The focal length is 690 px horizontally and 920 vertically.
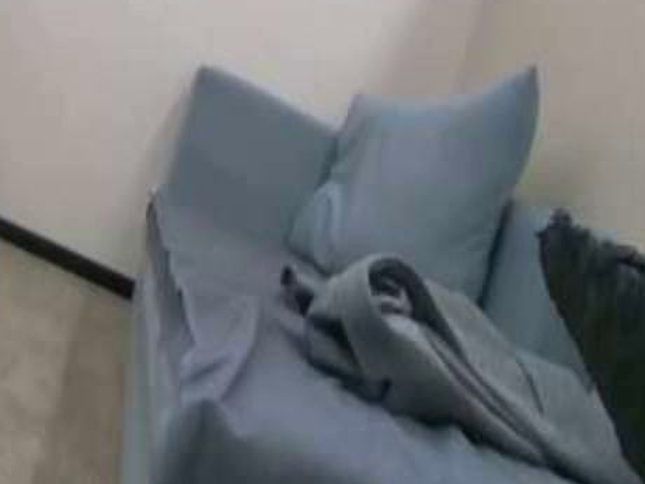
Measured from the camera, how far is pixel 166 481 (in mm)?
516

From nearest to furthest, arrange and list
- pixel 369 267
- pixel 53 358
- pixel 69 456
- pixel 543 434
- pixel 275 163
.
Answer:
pixel 369 267
pixel 543 434
pixel 69 456
pixel 53 358
pixel 275 163

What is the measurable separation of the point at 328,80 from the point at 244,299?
139.2 centimetres

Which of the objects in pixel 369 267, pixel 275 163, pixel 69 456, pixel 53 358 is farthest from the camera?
pixel 275 163

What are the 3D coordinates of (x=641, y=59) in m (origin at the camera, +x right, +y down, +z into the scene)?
(0.634, -0.277, 1.492)

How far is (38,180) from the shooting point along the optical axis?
187.3cm

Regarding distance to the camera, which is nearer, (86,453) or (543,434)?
(543,434)

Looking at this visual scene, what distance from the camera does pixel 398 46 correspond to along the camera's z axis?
83.93 inches

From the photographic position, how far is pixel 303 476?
0.548 metres

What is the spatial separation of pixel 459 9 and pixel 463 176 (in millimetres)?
832

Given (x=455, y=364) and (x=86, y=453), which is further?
(x=86, y=453)

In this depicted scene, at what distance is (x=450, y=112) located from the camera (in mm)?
1573

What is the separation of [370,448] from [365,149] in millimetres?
1189

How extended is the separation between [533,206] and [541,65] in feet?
1.560

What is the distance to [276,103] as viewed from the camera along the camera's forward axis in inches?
74.79

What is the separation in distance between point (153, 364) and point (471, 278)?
0.810 meters

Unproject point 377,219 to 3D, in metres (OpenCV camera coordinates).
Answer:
(0.118, -0.038, 1.586)

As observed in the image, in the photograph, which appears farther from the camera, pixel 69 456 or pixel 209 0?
pixel 209 0

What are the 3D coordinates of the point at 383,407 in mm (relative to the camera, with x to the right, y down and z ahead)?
(60, 131, 734)

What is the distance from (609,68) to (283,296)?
3.119 ft

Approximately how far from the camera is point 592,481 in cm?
90.8

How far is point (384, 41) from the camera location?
6.945 feet

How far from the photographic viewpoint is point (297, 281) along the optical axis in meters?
1.015
